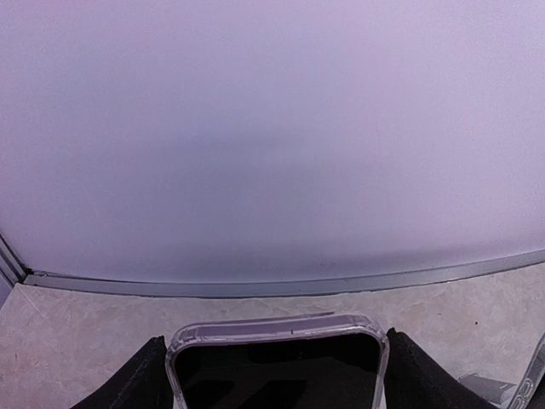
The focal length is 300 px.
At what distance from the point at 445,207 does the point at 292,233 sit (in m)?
0.167

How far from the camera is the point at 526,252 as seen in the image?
32.6 cm

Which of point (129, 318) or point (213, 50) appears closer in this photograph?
point (213, 50)

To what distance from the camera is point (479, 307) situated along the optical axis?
0.267 meters

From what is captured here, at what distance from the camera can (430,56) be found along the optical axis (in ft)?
0.653

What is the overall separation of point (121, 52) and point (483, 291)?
439 mm

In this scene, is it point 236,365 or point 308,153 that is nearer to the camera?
point 236,365

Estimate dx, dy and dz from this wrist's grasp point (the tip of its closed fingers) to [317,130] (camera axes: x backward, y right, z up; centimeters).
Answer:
(-14.8, 3.5, 11.2)

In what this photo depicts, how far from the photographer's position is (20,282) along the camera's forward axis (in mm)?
369

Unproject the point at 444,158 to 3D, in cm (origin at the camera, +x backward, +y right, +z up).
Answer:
(-25.1, 16.2, 4.5)

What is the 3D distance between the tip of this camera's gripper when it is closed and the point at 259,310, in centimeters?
21.9

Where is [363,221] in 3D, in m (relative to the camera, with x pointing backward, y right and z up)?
(-0.296, 0.091, -0.016)

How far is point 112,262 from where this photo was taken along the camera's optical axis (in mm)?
345

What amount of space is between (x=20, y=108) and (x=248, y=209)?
26.8 cm

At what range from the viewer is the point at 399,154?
252 millimetres

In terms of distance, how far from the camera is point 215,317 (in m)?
0.301

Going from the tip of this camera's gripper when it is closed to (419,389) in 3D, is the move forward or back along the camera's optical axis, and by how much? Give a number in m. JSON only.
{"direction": "back", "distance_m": 0.027}

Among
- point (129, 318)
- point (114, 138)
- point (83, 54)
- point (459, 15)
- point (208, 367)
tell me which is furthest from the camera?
point (129, 318)

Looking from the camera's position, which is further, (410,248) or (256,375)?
(410,248)

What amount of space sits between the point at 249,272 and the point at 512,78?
1.132 feet

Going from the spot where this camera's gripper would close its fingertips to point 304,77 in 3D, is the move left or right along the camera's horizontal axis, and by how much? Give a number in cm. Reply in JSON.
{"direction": "right", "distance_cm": 2.3}

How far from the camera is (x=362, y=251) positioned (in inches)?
12.61

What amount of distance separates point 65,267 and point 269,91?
1.241 feet

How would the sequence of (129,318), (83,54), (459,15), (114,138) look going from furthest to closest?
(129,318), (114,138), (83,54), (459,15)

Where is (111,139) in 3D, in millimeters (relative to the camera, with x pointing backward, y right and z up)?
(-249, -150, 61)

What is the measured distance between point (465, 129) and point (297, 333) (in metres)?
0.248

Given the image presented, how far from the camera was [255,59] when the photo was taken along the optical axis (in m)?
0.209
